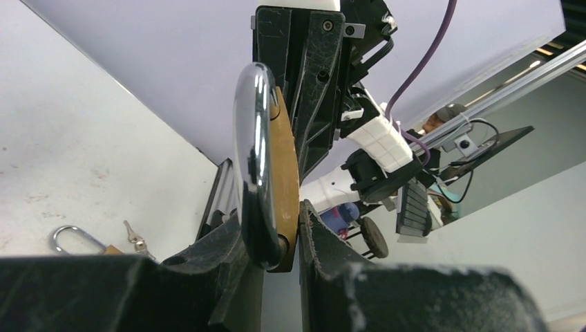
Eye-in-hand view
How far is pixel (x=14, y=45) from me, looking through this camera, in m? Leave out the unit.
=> 0.527
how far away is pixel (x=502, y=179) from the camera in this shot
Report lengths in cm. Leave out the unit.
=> 259.9
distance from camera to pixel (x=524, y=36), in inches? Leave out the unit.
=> 30.4
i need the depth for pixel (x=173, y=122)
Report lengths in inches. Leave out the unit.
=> 32.0
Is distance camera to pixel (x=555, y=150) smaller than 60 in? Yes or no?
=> No.
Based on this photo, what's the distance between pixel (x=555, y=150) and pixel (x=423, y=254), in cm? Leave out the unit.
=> 139.7
